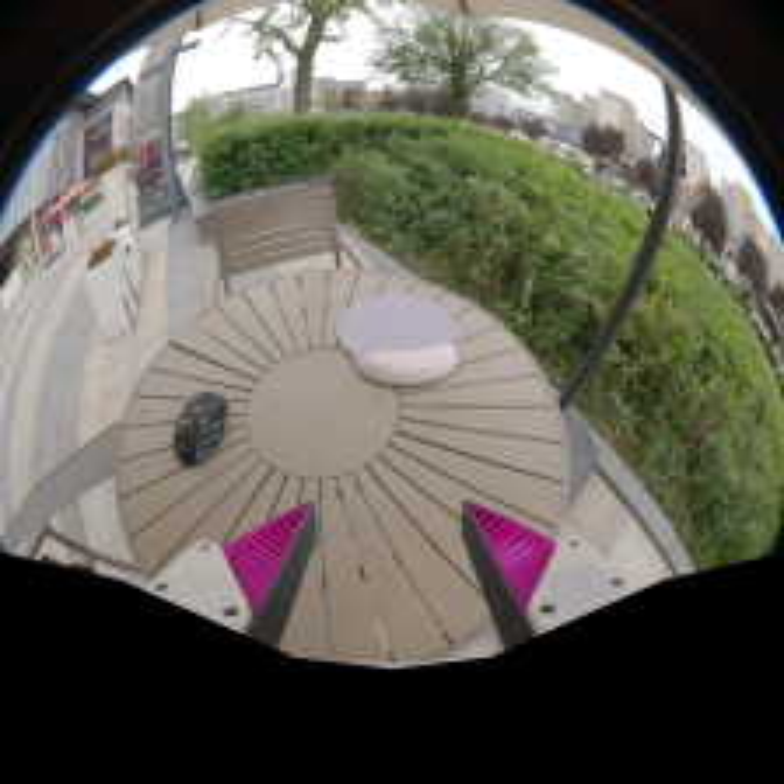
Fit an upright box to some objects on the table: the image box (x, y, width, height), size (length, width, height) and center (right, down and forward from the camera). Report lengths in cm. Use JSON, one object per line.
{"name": "purple mouse pad", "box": [336, 294, 122, 91], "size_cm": [23.8, 22.2, 2.7], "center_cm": [1.2, -11.2, 56.3]}

